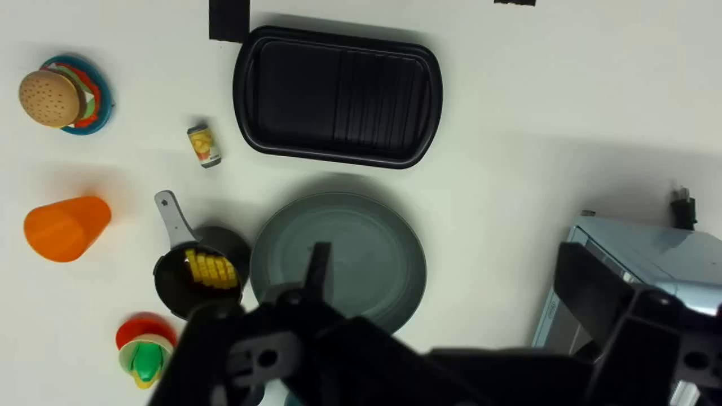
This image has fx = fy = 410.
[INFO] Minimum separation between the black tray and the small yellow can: 4.4cm
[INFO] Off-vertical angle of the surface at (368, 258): 87 degrees
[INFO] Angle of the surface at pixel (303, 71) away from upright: 88 degrees
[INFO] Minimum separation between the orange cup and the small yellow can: 15.5cm
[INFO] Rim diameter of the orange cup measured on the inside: 7.2cm
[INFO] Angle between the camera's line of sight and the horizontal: 70 degrees
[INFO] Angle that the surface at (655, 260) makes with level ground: 90 degrees
